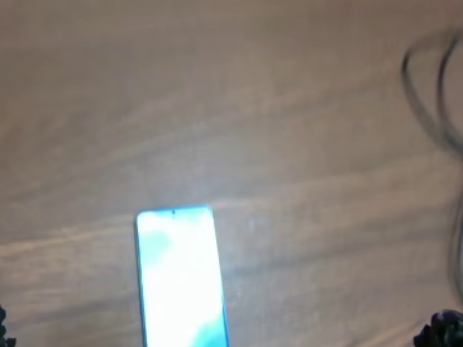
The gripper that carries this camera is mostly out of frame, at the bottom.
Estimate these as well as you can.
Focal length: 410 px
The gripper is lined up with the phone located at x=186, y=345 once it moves 1.5 cm left and 22.2 cm down.
